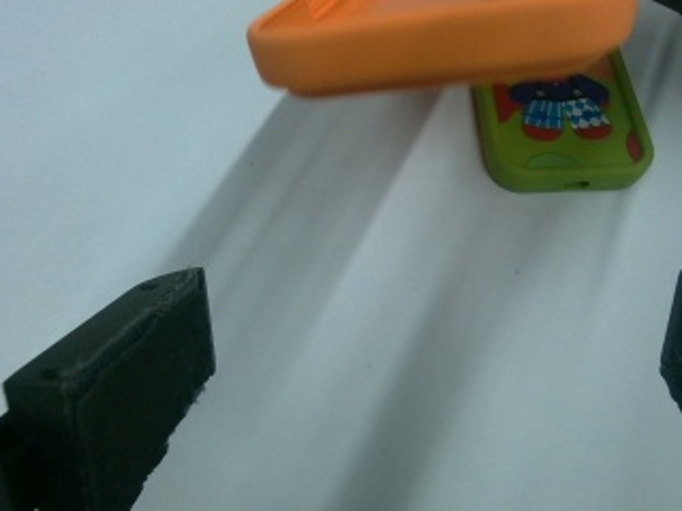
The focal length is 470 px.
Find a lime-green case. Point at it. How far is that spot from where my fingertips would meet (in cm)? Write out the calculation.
Where the fingertips would meet: at (435, 285), depth ~ 11.4 cm
Lime-green case: at (561, 127), depth ~ 21.3 cm
Ahead = object depth - fingertip depth = 21.3 - 11.4 = 9.9 cm
Right of the fingertips ~ 6.6 cm
Down from the fingertips ~ -6.6 cm
Straight-line distance = sqrt(ahead**2 + right**2 + down**2) = sqrt(9.9**2 + 6.6**2 + (-6.6)**2) = 13.6 cm
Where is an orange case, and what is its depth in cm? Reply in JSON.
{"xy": [396, 56], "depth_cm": 12.8}
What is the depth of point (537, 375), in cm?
18.3
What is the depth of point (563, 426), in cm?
17.6
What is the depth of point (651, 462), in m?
0.17
